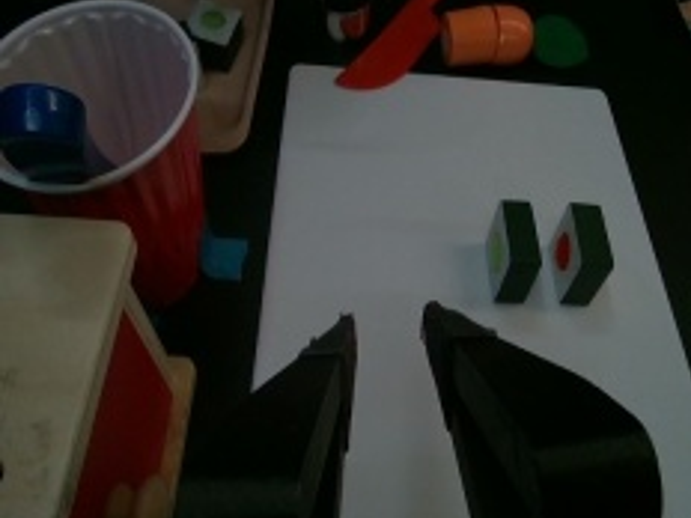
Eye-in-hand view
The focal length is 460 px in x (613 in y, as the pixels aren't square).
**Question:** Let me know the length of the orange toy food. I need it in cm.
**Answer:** I'd guess 7.4 centimeters.

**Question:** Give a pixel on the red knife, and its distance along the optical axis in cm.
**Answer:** (x=403, y=31), 37.7 centimeters

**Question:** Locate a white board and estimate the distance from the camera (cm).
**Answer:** (x=403, y=203), 30.1 centimeters

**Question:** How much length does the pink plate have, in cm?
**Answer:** There isn't a pink plate in this view.

